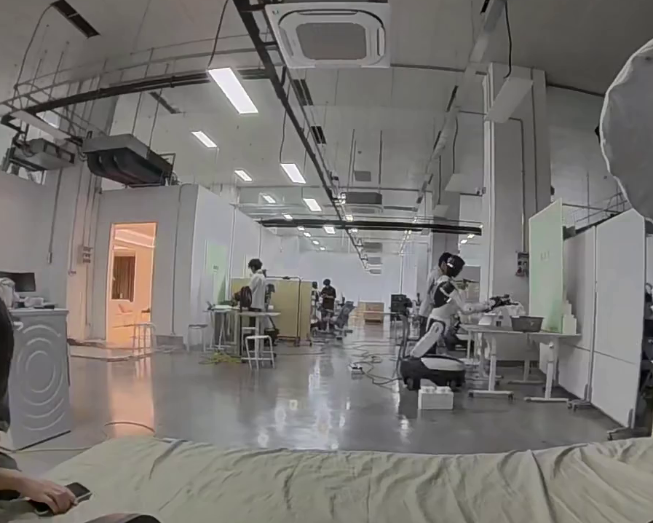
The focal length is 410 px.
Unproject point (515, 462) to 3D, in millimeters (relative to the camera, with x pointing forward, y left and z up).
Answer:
(1042, -552, -595)

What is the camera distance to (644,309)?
236.6cm

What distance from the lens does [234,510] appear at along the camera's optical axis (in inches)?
31.65

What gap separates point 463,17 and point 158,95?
5.16m

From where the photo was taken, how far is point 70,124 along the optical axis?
644.9 cm

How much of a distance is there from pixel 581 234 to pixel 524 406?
1.87m

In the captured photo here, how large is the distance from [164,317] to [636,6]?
332.25 inches

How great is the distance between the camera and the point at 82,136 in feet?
21.92

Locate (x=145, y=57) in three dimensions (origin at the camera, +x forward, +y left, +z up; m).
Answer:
(6.254, 3.154, 3.475)

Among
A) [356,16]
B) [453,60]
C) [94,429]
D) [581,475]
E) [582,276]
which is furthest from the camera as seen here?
[453,60]

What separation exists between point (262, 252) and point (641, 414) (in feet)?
21.77

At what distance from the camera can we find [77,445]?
226.3 centimetres

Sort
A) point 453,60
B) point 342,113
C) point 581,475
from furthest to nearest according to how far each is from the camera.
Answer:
1. point 342,113
2. point 453,60
3. point 581,475

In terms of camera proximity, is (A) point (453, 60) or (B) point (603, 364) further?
(A) point (453, 60)

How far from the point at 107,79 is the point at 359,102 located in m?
4.73

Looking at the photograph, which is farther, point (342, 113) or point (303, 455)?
point (342, 113)

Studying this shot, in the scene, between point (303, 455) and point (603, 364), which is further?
point (603, 364)

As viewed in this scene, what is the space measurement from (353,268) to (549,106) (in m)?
4.66

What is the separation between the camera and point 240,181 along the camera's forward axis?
26.456ft

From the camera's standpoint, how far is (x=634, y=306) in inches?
98.30

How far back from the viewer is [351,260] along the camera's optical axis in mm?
7630

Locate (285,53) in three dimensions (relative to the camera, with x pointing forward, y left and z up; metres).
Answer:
(3.673, 0.452, 1.968)

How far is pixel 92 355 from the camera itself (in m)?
5.73
